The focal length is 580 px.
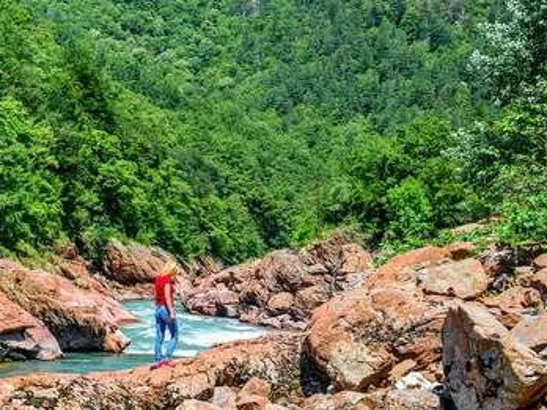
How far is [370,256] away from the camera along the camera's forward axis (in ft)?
139

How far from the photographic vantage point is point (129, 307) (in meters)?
39.7

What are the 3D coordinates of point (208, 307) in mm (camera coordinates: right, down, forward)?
(-5271, 8248, 46147)

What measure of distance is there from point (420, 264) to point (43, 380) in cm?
828

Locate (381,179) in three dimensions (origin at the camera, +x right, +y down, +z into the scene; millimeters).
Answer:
(8549, -1948, 47982)

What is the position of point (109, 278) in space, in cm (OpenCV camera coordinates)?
(-1372, 618, 4725)

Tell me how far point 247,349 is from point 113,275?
3892 cm

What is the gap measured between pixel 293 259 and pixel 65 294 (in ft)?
70.2

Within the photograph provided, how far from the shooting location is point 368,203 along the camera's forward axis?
48412 mm

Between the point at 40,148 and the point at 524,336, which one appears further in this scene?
the point at 40,148

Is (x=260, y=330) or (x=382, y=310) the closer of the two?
(x=382, y=310)

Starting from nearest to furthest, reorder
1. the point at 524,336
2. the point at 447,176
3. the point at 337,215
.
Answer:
1. the point at 524,336
2. the point at 447,176
3. the point at 337,215

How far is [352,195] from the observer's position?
49444 mm

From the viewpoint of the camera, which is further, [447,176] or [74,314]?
[447,176]

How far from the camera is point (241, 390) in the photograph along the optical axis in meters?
9.87

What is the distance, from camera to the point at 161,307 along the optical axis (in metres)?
11.5

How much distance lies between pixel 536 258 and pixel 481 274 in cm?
101

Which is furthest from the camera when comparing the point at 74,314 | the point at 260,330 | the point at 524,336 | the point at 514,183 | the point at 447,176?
the point at 447,176

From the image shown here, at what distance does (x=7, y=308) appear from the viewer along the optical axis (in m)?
20.3

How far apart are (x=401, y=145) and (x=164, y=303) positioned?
4105 centimetres

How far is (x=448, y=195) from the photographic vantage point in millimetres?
42178

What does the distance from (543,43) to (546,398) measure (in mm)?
14451

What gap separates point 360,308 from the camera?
9847mm
